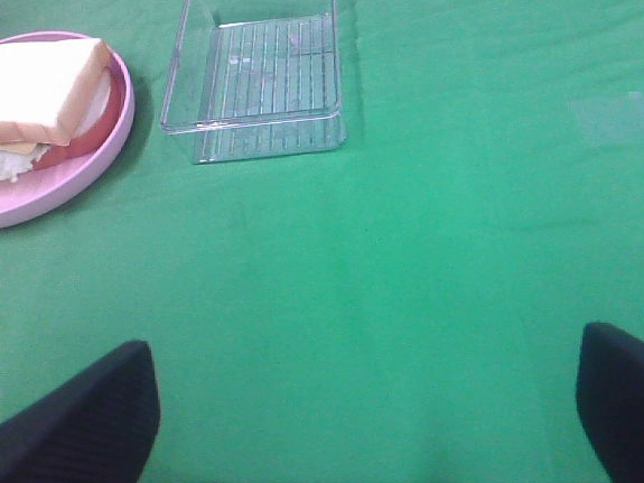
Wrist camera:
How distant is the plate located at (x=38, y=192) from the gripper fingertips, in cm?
39.5 centimeters
